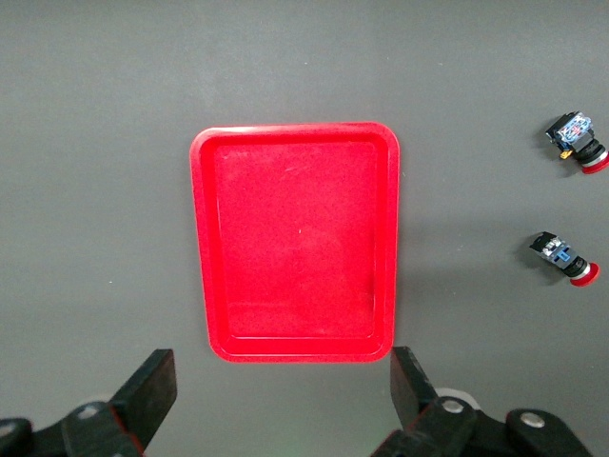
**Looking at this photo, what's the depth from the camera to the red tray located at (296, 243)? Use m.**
0.52 meters

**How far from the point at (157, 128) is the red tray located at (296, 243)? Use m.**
0.24 meters

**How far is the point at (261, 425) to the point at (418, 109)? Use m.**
0.53 meters

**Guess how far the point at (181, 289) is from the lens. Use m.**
0.54 meters

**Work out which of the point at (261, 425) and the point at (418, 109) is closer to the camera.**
the point at (418, 109)

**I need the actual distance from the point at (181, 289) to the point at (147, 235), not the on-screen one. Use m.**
0.09 meters

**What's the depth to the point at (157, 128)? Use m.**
0.49 meters

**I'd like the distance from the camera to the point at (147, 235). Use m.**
0.52 meters

